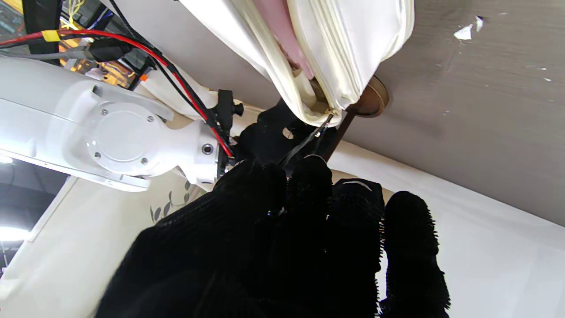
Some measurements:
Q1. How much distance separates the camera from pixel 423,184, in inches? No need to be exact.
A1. 20

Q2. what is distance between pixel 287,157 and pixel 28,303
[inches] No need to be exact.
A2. 46

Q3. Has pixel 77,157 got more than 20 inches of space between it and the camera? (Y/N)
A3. N

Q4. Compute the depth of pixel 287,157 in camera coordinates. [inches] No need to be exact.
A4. 11

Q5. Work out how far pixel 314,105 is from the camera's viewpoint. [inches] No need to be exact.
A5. 9

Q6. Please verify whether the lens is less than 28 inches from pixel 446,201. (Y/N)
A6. Y

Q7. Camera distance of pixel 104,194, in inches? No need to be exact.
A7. 35

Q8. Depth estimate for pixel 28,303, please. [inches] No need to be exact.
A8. 33

